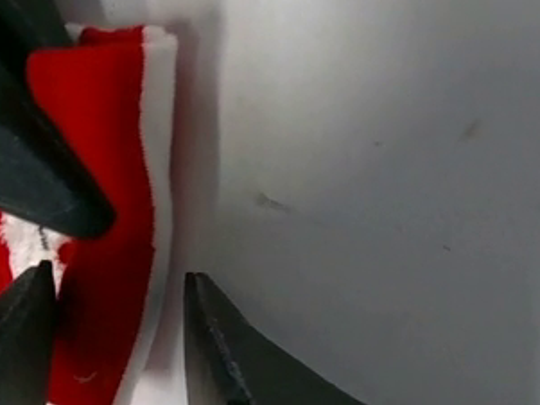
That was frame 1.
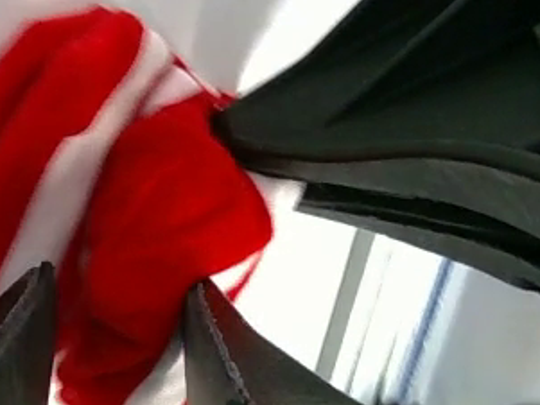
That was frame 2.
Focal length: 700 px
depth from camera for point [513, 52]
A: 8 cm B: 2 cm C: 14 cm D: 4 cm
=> C
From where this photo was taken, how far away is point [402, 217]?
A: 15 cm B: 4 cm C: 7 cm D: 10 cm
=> A
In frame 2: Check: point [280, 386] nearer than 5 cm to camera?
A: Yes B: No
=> B
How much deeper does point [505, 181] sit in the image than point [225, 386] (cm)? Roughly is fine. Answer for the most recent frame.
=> 2 cm
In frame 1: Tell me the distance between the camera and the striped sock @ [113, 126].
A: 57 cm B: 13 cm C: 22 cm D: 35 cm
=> B
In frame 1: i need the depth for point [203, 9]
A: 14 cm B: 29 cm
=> A
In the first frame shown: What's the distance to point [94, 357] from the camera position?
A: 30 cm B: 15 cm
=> B
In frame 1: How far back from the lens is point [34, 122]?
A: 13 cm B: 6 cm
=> A
